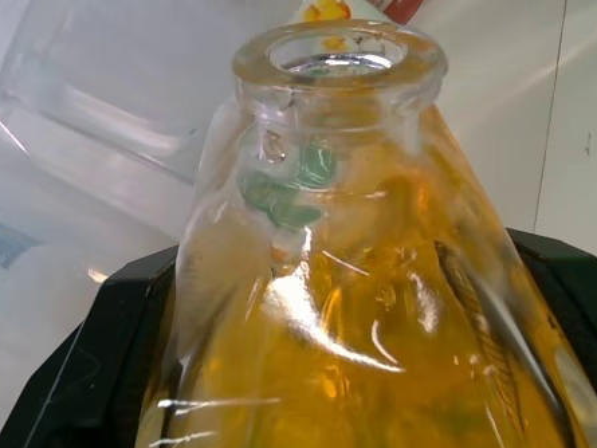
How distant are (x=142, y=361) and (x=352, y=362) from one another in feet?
0.084

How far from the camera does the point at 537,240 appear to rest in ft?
0.278

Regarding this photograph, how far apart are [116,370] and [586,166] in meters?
0.241

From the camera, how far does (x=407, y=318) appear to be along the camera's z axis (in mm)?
67

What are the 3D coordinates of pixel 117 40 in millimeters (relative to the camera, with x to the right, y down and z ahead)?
(-125, -126, 354)

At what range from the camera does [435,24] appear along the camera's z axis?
418 millimetres

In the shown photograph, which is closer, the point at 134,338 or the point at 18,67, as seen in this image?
the point at 134,338

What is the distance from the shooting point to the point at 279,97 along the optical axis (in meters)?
0.082

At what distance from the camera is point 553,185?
0.832 ft

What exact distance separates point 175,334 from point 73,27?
338 mm

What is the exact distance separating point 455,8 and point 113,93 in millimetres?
265

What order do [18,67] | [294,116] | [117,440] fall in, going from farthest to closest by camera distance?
[18,67]
[294,116]
[117,440]

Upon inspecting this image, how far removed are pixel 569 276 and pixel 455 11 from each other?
1.252ft

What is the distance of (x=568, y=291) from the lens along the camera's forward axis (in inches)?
2.75

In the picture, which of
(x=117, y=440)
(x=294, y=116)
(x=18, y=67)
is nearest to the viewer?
(x=117, y=440)

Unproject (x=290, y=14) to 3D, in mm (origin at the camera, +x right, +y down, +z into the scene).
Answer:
(-6, -149, 369)

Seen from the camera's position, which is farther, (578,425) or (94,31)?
(94,31)

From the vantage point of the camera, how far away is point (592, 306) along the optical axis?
0.068 m

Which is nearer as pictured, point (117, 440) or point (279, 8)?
point (117, 440)

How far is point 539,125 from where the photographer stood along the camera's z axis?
0.916 feet

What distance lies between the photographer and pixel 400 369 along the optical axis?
6.5 cm

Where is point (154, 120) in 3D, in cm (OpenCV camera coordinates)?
(-9.9, -7.2, 35.9)
